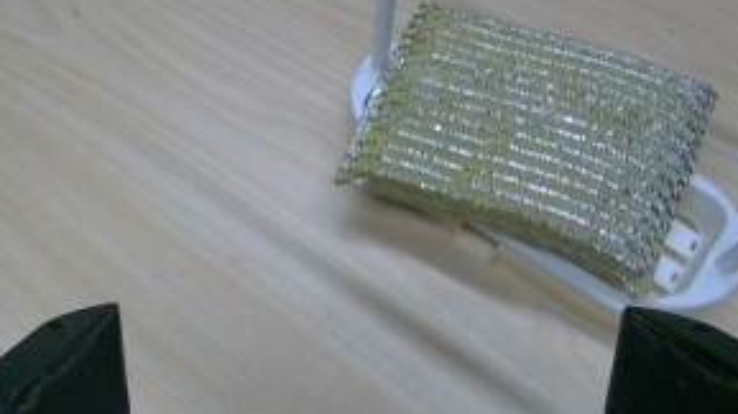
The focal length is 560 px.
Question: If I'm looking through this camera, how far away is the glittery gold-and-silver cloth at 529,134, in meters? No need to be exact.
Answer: about 0.21 m

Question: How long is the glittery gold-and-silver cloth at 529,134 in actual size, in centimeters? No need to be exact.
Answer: about 13 cm

